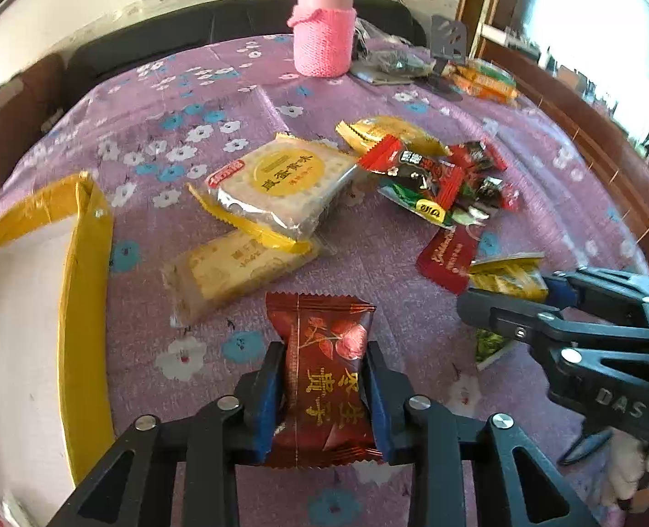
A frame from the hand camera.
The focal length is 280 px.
- depth of the point at x=523, y=329: 0.093 meters.
- the point at x=192, y=87 camera distance: 0.295 meters.
- farther-by the point at x=206, y=297 vs the point at x=273, y=414: 0.052 meters.
- farther from lens, the point at x=164, y=474 or the point at x=486, y=315: The point at x=486, y=315.
